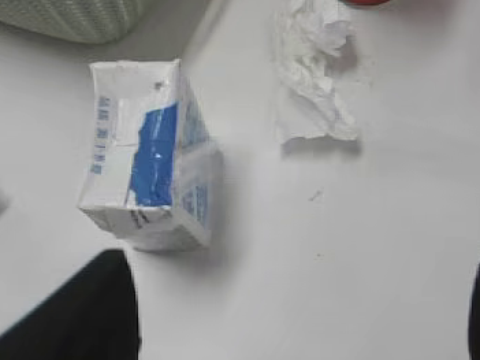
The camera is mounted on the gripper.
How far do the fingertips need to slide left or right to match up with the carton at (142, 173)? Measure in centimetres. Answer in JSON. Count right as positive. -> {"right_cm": -6.3}
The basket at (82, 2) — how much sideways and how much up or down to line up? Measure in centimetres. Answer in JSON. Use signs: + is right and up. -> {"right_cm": -10.3, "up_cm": 1.0}
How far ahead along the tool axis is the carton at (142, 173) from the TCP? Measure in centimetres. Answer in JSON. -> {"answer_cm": 14.2}
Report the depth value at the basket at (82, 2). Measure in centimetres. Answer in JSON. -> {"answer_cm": 31.8}
